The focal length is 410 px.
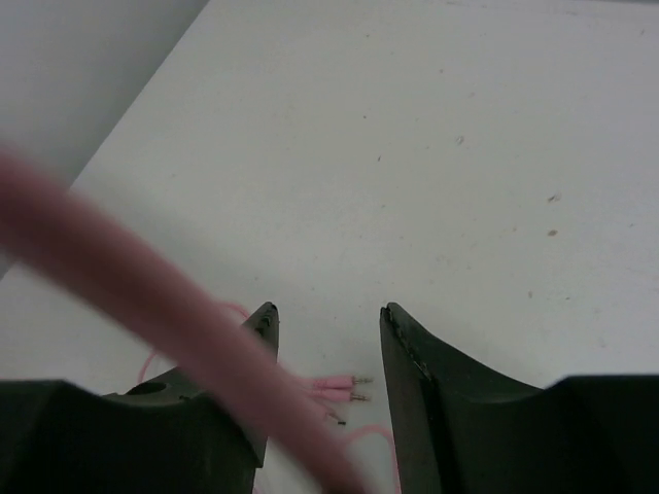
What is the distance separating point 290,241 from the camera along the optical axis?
36.8 cm

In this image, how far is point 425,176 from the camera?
0.336m

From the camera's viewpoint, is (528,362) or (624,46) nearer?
(528,362)

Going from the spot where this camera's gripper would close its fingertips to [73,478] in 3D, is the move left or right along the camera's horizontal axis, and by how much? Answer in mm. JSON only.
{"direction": "left", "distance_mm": 22}

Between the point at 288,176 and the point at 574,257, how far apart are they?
25.4 cm

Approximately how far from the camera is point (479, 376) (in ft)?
0.262

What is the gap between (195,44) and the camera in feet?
1.852

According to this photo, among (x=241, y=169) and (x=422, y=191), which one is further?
(x=241, y=169)

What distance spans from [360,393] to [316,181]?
0.193 metres

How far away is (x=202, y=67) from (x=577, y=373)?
535 mm

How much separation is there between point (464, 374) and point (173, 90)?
57.2cm

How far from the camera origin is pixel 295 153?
40.6 centimetres

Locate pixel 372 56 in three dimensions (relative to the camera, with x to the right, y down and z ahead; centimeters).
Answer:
(4.4, -19.7, 41.2)

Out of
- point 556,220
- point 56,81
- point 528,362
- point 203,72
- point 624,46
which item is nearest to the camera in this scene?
point 528,362

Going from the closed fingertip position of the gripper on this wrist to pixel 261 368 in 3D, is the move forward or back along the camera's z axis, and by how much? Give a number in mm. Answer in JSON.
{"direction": "back", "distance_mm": 40}

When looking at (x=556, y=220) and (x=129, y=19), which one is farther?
(x=129, y=19)

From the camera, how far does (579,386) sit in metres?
0.035

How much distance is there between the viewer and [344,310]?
12.64 inches

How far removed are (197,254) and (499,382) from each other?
0.373 metres

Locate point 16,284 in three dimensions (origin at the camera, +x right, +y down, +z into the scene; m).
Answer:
(-0.404, 0.046, 0.522)

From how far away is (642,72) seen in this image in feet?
0.963

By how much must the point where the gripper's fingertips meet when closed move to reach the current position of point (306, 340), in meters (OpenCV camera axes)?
(-0.017, 0.050, 0.176)

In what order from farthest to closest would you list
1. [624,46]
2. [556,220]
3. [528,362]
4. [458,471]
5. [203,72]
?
[203,72]
[624,46]
[556,220]
[528,362]
[458,471]

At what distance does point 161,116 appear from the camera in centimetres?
53.0

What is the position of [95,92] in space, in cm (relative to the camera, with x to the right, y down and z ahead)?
(-36.6, -24.5, 63.0)

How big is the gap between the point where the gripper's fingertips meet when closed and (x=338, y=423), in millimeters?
174

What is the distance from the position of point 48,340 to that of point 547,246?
51.0 centimetres
